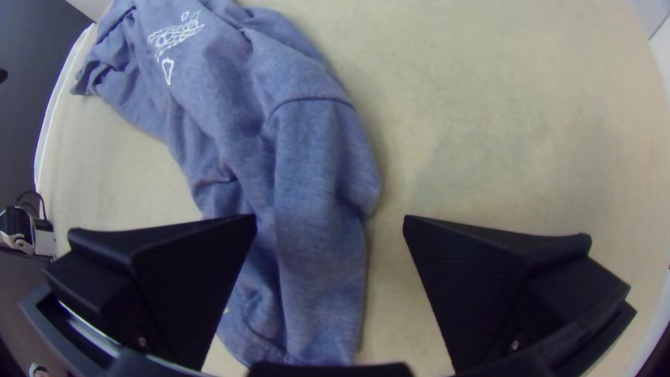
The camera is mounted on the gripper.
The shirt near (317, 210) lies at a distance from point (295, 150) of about 2.9 centimeters.
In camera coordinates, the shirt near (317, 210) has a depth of 10.9 centimeters.
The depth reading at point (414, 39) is 13.5 centimeters.
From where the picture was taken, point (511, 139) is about 11.6 centimeters away.
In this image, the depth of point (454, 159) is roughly 12.4 centimeters.
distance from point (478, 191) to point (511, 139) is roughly 3.8 centimeters
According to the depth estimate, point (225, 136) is 11.8 centimeters from the camera.
